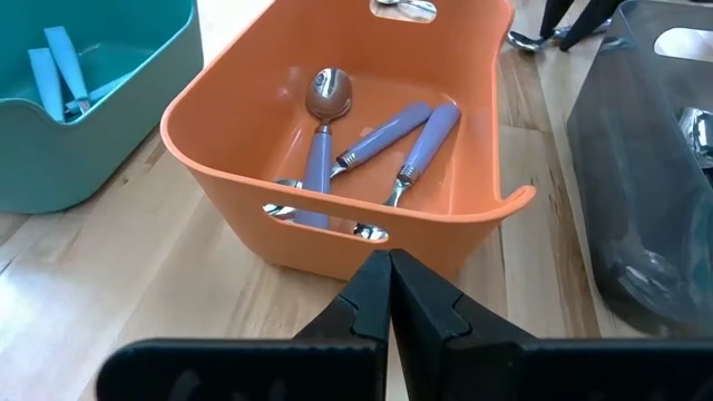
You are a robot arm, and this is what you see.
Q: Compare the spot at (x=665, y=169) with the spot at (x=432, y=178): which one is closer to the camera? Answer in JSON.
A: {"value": "spot at (x=665, y=169)"}
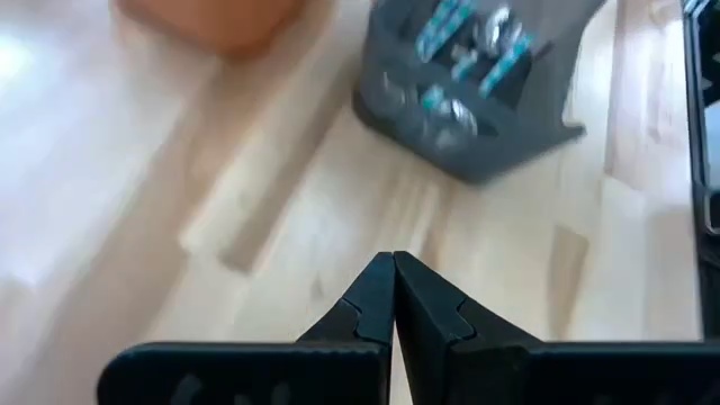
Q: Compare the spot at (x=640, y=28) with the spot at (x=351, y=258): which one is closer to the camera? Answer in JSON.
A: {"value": "spot at (x=351, y=258)"}
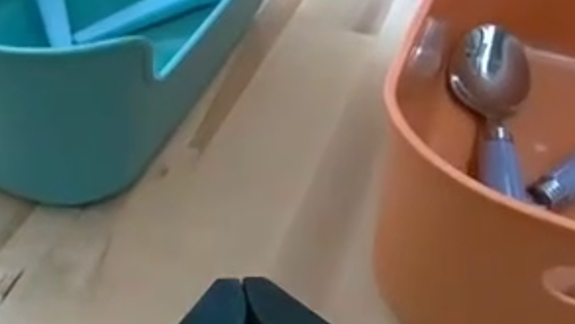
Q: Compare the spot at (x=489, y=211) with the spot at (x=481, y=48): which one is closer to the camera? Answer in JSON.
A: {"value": "spot at (x=489, y=211)"}
